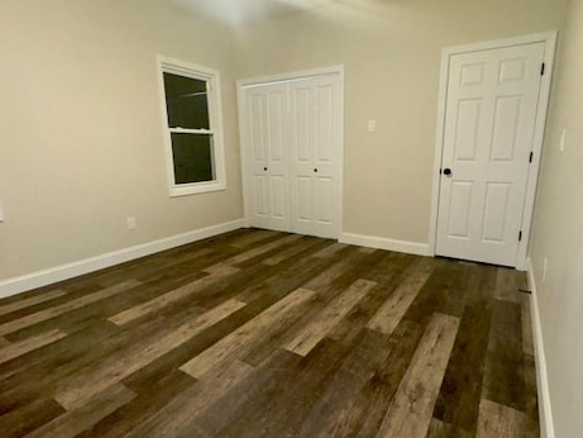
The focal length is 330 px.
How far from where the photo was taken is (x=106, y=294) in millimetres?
2765

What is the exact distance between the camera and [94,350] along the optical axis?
2004 millimetres

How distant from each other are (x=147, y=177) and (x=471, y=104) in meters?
3.36

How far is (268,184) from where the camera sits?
182 inches

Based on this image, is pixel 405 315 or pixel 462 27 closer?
pixel 405 315

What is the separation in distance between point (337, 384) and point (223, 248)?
254 centimetres

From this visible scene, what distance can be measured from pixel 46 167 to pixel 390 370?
313 centimetres

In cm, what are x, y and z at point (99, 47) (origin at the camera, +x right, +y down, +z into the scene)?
(-176, -158, 315)

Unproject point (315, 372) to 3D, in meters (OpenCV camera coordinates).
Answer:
(0.13, 0.81, 1.71)

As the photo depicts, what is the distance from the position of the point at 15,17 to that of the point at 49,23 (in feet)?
0.74

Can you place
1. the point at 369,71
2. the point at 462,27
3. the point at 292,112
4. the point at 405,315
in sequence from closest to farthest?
1. the point at 405,315
2. the point at 462,27
3. the point at 369,71
4. the point at 292,112

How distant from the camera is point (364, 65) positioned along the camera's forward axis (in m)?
3.47

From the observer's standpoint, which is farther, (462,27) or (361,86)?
(361,86)

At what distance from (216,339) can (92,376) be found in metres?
0.64

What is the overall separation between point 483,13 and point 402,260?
93.0 inches

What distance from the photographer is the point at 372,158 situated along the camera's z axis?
3.63 metres

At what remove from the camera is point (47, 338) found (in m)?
2.15

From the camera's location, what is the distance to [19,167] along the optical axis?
2.78 m

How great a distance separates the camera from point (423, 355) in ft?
5.92

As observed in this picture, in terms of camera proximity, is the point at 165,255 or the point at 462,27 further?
the point at 165,255

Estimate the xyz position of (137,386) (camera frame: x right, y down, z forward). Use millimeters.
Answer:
(-760, 833, 1679)

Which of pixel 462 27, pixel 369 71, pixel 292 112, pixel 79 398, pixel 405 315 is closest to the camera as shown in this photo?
pixel 79 398

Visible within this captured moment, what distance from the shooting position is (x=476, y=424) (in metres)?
1.34
